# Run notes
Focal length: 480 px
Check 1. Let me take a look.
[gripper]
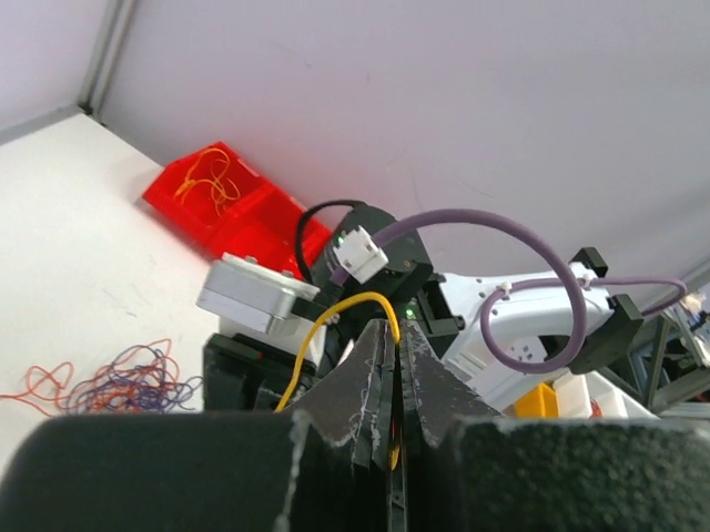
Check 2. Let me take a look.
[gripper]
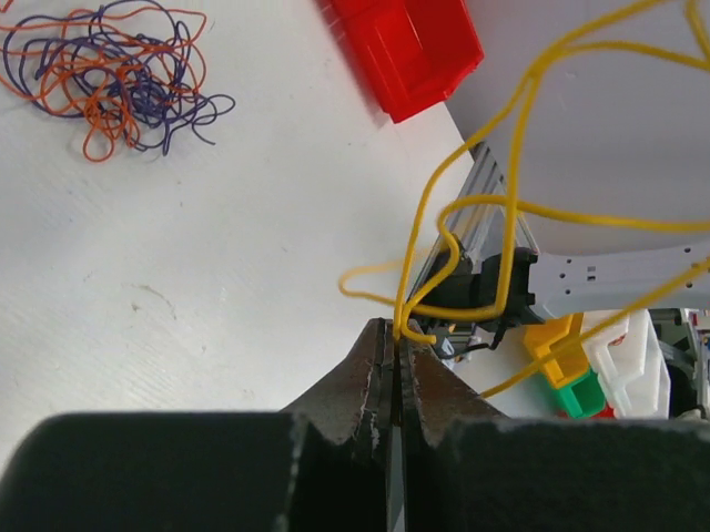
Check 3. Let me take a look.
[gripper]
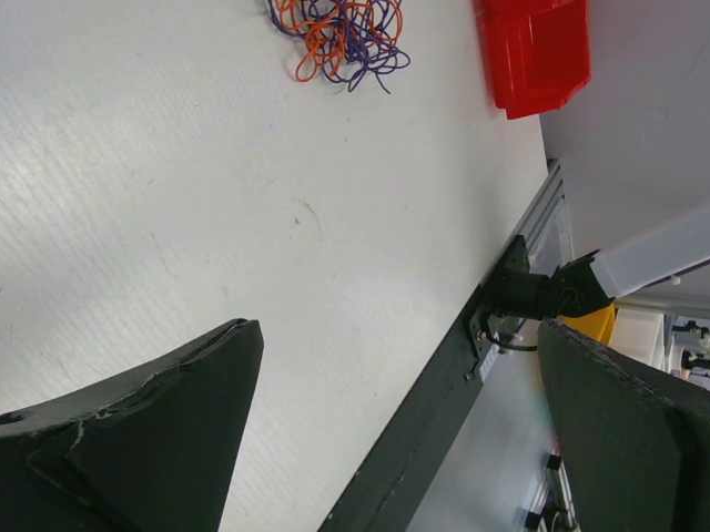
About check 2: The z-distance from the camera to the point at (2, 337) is 29.3 cm.
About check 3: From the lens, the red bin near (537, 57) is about 66.7 cm away.
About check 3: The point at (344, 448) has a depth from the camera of 42.6 cm.
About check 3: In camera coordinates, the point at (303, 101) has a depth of 35.9 cm.
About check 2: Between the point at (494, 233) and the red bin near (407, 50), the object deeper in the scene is the point at (494, 233).
